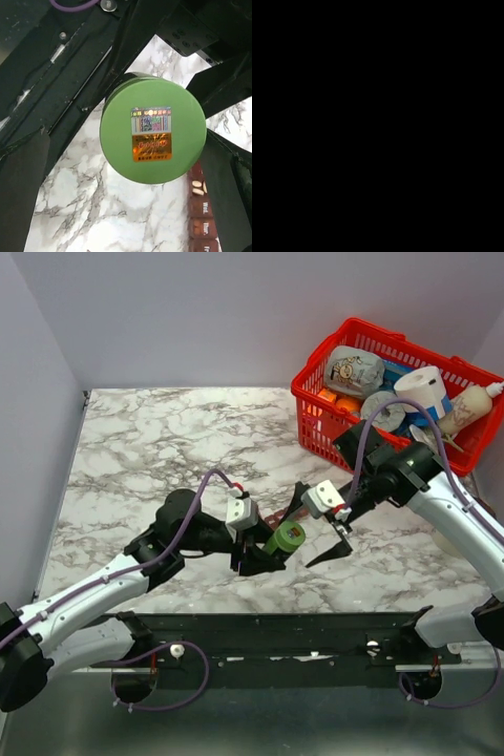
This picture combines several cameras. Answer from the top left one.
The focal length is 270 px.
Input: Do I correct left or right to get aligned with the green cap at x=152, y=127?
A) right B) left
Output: A) right
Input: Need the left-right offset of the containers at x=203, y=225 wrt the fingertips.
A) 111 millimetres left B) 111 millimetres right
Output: B) 111 millimetres right
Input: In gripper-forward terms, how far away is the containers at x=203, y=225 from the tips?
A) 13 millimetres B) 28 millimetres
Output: B) 28 millimetres
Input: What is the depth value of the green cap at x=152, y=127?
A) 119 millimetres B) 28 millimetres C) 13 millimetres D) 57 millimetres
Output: A) 119 millimetres
